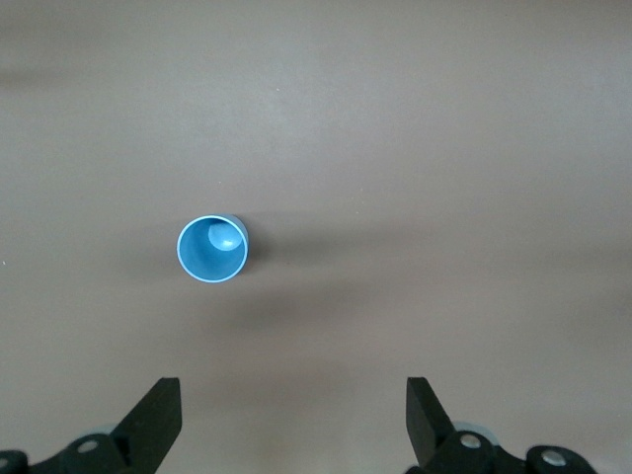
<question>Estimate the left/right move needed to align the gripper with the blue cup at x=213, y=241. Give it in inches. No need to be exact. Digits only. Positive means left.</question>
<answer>+5</answer>
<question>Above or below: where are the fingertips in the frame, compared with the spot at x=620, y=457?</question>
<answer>Above</answer>
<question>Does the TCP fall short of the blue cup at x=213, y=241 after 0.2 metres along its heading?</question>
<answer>Yes</answer>
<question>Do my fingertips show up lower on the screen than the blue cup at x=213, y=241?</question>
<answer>Yes</answer>
